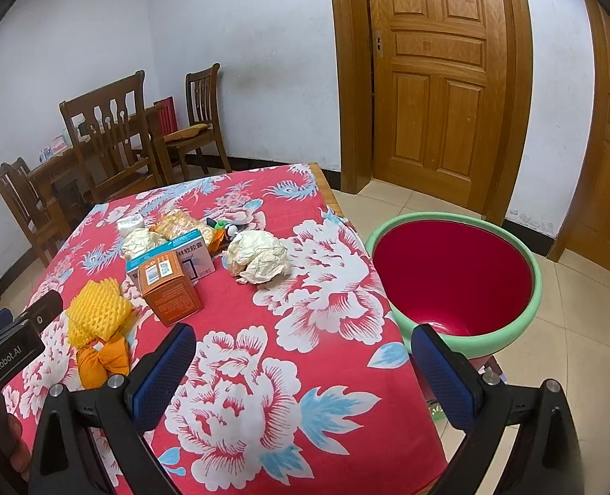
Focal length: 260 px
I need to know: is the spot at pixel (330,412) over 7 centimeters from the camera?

Yep.

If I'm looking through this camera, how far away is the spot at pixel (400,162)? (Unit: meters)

Its depth is about 1.472 meters.

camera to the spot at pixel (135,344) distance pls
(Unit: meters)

I'd estimate 0.196 meters.

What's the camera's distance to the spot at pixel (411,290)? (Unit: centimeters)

Approximately 44.1 centimeters.

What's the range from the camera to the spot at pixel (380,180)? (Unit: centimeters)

Close to 163.1 centimeters.

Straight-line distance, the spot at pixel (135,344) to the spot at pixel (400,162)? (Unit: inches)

About 63.6 inches apart.

